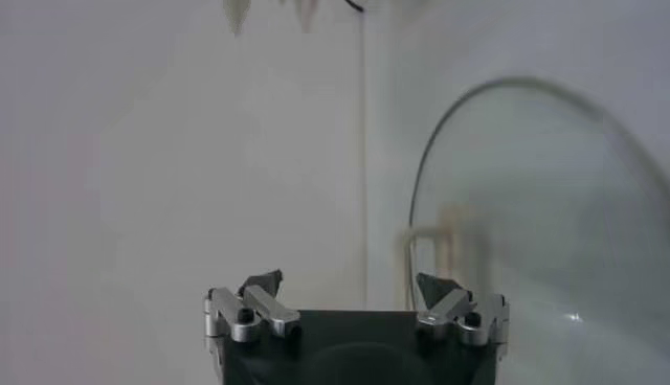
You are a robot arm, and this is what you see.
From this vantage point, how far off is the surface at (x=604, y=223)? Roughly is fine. 18 centimeters
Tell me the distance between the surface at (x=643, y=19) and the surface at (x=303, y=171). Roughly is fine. 50 centimeters
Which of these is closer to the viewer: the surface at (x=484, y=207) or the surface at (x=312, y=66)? the surface at (x=484, y=207)
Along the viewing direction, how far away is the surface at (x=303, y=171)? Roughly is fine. 61 centimeters
